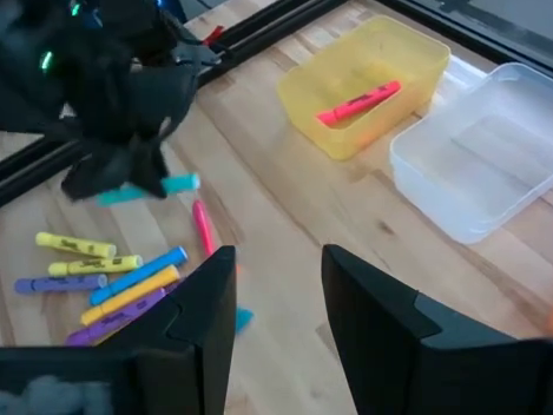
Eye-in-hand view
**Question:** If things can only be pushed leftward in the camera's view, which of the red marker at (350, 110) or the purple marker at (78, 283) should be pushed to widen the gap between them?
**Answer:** The purple marker

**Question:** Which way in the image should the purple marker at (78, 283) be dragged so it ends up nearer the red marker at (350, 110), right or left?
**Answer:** Right

